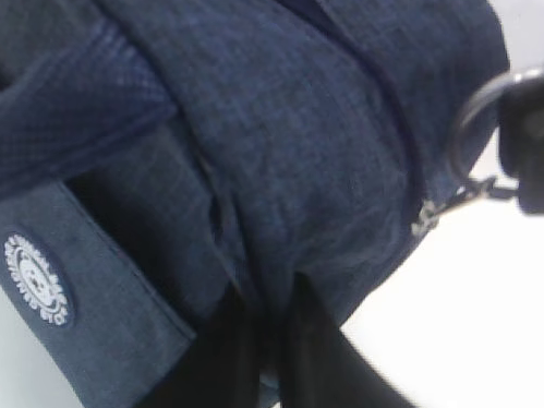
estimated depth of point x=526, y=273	36.2 centimetres
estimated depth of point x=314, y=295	10.7 centimetres
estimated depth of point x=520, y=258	36.6 centimetres
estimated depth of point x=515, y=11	50.0 centimetres
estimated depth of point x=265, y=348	10.5 centimetres
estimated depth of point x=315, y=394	7.5 centimetres
